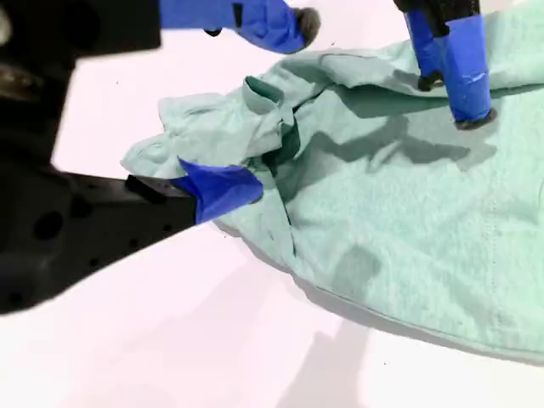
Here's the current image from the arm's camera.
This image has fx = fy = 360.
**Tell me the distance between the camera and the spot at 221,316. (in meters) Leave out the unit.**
0.191

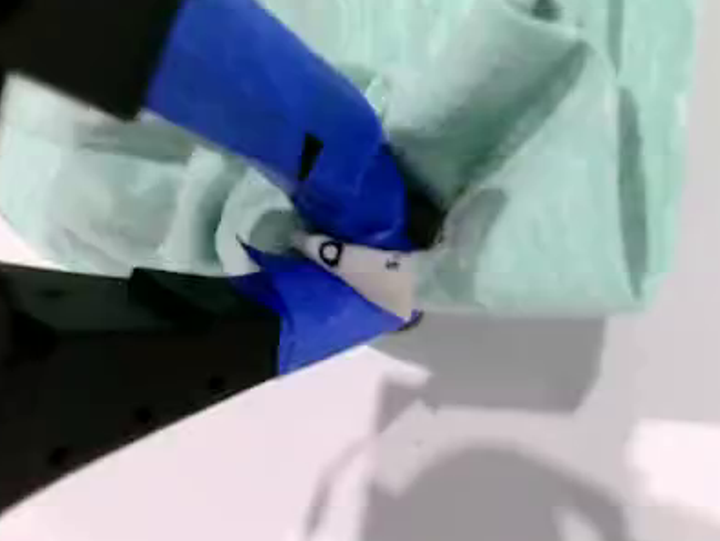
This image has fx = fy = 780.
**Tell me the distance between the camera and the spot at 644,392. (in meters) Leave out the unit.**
0.115

